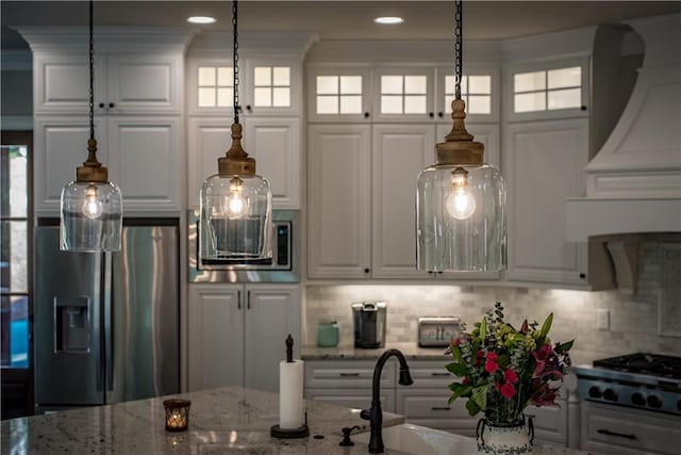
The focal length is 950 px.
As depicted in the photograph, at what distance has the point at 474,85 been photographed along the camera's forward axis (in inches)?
228

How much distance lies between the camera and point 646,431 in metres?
4.73

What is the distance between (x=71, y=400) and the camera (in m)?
5.40

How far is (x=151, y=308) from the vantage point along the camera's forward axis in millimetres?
5402

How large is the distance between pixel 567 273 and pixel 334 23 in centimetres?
191

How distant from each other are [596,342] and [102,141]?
3.12 m

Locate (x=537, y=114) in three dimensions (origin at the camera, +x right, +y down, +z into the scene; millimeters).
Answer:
(1152, -659, 5547)

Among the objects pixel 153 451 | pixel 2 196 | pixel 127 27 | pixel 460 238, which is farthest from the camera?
pixel 2 196

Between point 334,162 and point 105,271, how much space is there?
150cm

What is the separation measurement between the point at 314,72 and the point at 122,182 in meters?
1.34

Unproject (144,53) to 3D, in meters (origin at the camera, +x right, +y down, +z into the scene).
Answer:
(-1.12, -0.99, 5.42)

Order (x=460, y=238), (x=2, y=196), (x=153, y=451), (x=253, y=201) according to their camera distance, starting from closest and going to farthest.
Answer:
(x=460, y=238)
(x=253, y=201)
(x=153, y=451)
(x=2, y=196)

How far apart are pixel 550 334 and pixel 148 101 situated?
9.10 ft

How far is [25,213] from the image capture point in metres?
6.28

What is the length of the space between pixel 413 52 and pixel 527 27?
0.76m

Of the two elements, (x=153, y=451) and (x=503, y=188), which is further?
(x=153, y=451)

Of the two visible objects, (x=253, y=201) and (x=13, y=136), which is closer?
(x=253, y=201)

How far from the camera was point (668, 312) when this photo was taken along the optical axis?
5.31 meters

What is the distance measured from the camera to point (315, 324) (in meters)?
6.10

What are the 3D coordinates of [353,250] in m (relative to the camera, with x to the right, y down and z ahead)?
(0.08, 0.14, 5.78)

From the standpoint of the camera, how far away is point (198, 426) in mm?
3639

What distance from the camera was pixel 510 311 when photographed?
604cm
